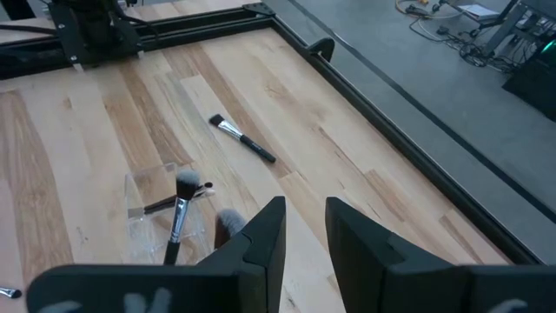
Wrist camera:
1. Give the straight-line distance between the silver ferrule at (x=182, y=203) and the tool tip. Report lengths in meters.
0.181
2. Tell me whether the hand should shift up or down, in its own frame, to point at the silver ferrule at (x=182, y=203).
down
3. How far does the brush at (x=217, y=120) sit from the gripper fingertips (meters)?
0.370
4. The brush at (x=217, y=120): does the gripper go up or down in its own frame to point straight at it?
down
